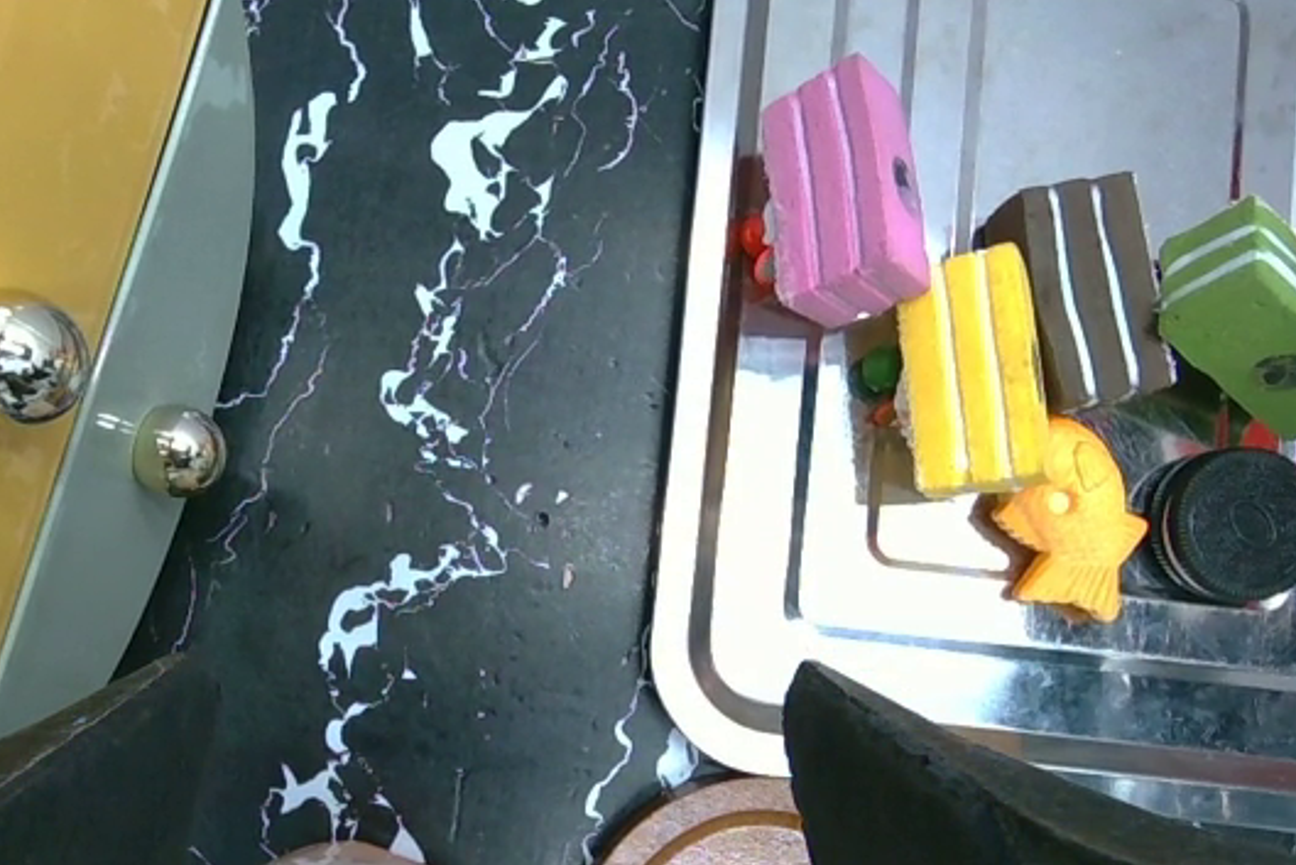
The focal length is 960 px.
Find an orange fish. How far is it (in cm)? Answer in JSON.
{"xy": [1076, 520], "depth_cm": 27.6}
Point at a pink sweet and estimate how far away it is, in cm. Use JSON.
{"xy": [836, 135], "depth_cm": 26.3}
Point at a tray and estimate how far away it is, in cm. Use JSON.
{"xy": [1039, 74], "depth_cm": 30.1}
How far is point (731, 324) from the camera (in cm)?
29.3
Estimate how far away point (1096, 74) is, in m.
0.302
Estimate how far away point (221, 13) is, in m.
0.208
